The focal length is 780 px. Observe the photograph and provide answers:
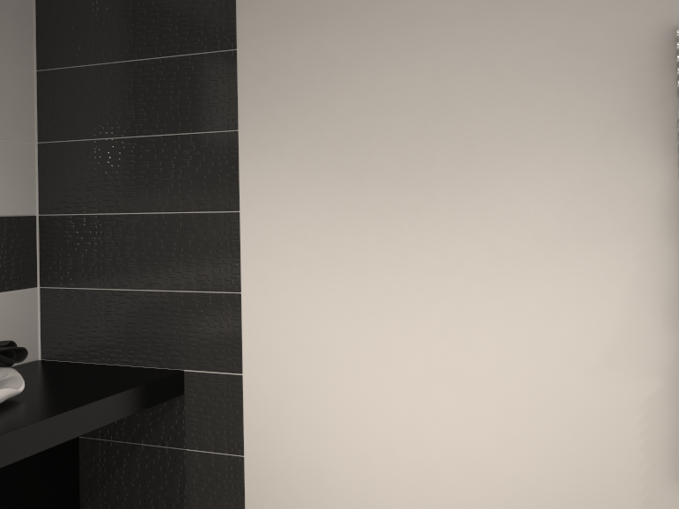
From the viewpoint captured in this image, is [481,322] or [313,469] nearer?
[481,322]

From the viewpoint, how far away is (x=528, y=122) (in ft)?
7.52

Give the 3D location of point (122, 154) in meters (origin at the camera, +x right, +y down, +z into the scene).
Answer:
(-0.80, -0.37, 2.86)

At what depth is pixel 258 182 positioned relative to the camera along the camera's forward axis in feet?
8.72

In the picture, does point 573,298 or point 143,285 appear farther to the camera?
point 143,285

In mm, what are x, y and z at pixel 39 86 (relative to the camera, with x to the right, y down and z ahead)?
(-1163, -650, 2998)

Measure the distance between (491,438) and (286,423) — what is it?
693mm

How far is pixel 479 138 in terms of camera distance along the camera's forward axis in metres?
2.35

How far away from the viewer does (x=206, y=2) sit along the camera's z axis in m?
2.69

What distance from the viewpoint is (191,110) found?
274 cm

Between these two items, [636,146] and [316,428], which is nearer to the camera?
[636,146]

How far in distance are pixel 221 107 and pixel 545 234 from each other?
3.88 ft

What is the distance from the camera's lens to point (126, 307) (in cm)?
290

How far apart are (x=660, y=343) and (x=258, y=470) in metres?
1.38

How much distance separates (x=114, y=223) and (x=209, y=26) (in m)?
0.80

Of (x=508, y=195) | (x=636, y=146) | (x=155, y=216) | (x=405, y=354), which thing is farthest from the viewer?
(x=155, y=216)

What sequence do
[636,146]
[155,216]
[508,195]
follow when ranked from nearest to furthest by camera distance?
[636,146] → [508,195] → [155,216]

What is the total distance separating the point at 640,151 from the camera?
2179 mm

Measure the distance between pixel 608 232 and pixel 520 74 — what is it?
53 cm

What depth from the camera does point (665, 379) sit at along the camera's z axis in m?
2.20

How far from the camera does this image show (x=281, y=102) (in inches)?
102

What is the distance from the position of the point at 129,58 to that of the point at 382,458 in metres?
1.67

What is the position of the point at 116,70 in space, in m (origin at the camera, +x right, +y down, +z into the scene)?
(-0.82, -0.68, 2.85)
